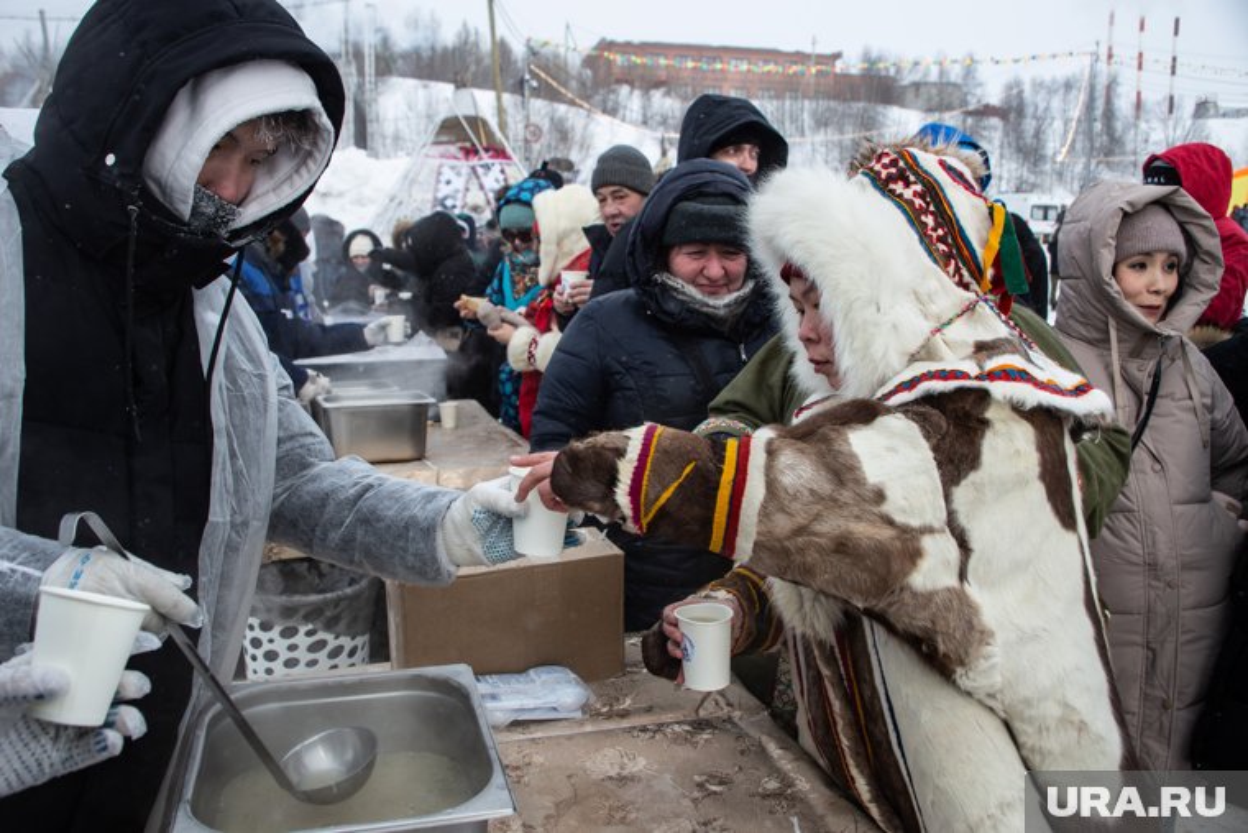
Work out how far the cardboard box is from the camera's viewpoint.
5.3ft.
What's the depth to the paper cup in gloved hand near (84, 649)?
3.1ft.
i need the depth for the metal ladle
4.0ft.
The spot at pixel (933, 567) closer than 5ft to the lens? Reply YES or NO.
YES.
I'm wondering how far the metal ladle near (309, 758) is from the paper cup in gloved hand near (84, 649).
1.1ft.
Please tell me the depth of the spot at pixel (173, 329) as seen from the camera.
4.2ft.
